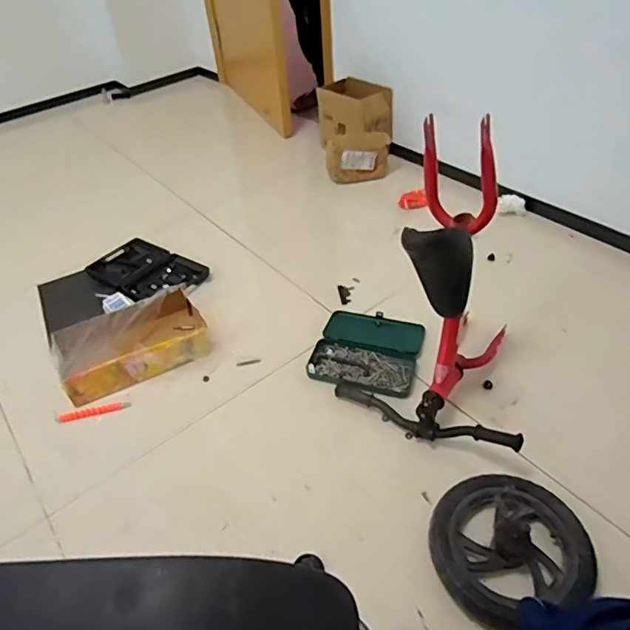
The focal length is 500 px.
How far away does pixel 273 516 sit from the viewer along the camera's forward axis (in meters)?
0.980

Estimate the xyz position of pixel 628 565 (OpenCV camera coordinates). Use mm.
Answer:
(543, 433, 870)

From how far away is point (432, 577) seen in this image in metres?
0.870

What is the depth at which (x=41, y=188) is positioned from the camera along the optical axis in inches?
82.42

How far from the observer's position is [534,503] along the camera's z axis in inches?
35.92

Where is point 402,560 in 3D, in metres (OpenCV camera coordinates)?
(0.156, 0.436, 0.896)

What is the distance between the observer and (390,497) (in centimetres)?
97.7

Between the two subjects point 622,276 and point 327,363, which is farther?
point 622,276

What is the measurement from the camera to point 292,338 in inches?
51.84

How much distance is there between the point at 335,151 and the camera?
183.3 centimetres

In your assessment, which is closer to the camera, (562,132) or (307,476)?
(307,476)

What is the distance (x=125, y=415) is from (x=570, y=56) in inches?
58.50

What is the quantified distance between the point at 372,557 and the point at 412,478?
17.4 centimetres

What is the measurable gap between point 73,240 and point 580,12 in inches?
65.29

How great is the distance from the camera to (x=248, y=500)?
1012 mm

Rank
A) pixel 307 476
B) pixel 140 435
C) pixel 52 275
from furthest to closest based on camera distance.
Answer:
pixel 52 275, pixel 140 435, pixel 307 476

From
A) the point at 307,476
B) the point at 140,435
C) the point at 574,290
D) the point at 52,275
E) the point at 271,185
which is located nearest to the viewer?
the point at 307,476

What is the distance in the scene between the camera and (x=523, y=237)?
1.512 metres

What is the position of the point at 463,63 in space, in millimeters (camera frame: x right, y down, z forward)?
(493, -837, 1674)

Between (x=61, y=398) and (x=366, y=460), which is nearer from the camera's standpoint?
(x=366, y=460)

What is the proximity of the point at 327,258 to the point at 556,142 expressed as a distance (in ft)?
2.451

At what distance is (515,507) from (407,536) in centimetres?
20.4

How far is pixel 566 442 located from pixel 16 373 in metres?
1.342
